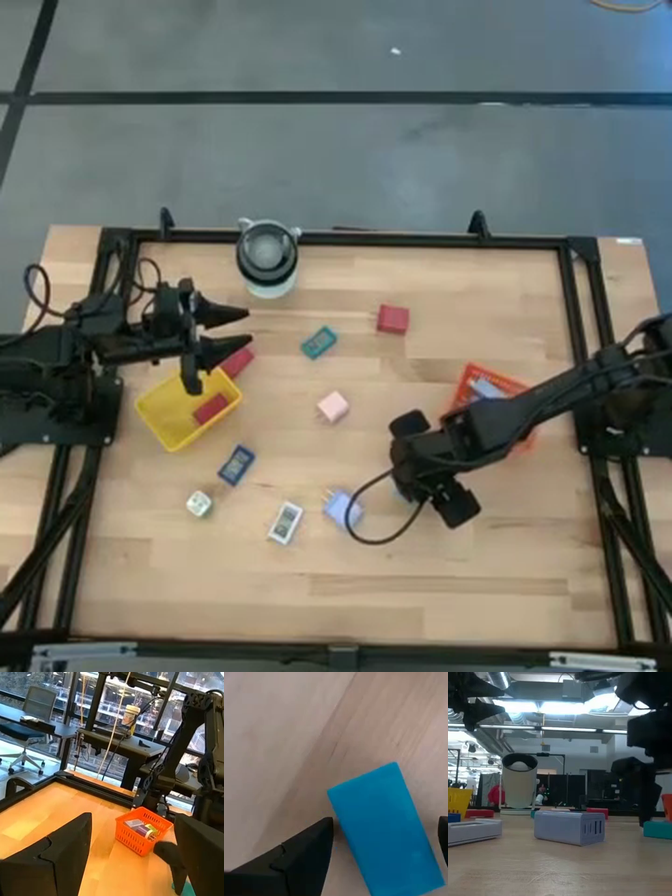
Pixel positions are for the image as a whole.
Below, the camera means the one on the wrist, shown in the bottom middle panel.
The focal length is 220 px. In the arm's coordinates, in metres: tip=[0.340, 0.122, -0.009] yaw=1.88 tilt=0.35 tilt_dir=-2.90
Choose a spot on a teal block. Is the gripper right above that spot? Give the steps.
Teal block: at (385, 834)
Going straight down, the gripper lands at: (388, 826)
Offset right in the picture ≈ -0.004 m
Offset up in the picture ≈ -0.002 m
Picture right, in the arm's axes = (cos(yaw), sin(yaw)) = (cos(1.88), sin(1.88)) = (-0.304, 0.953)
Picture up, in the arm's axes = (-sin(yaw), cos(yaw)) = (-0.953, -0.304)
Move = offset right · picture right + offset up · picture up = -0.004 · (-0.304, 0.953) + (-0.002) · (-0.953, -0.304) = (0.003, -0.003) m
New position = tip + move = (0.340, 0.122) + (0.003, -0.003) = (0.343, 0.119) m
Length of the move = √(0.003² + (-0.003)²) = 0.004 m
Lined up (within 0.02 m)? 0.004 < 0.02, so yes
